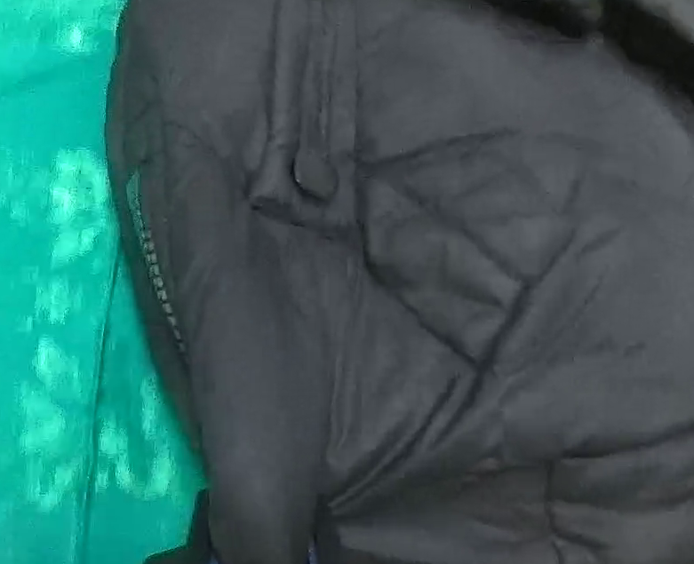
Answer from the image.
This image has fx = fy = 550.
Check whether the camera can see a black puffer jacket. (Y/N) Y
